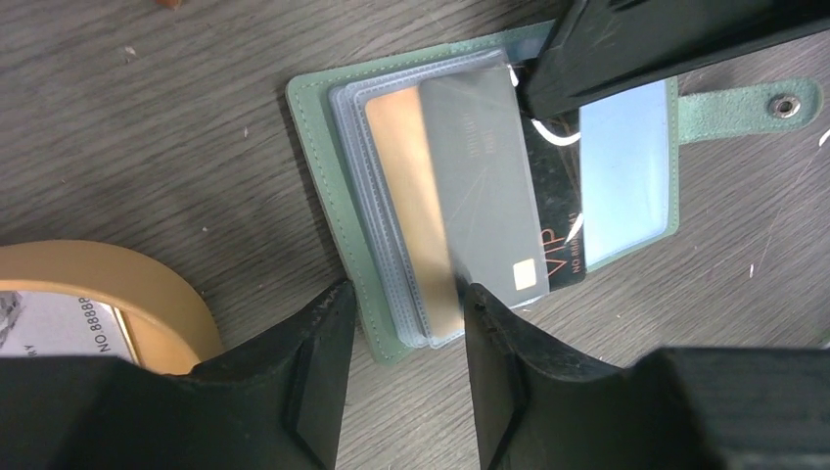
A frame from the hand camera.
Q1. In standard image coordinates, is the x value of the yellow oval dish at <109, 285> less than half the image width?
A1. Yes.

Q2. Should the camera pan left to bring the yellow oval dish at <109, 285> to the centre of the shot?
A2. Yes.

